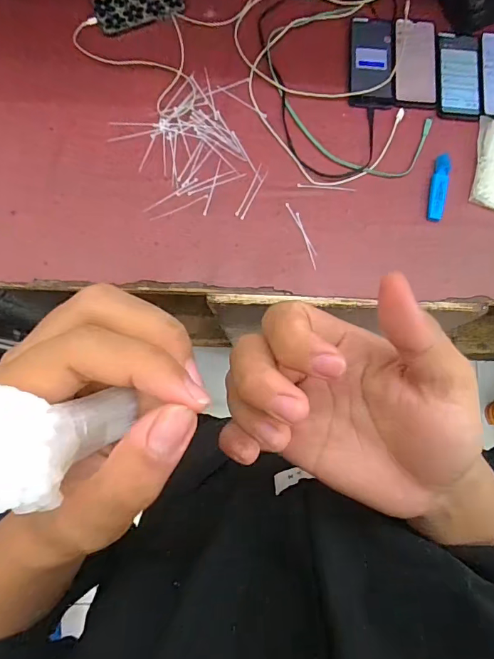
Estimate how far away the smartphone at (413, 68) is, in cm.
70.7
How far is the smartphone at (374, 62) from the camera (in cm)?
70.5
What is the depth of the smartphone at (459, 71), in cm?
71.5
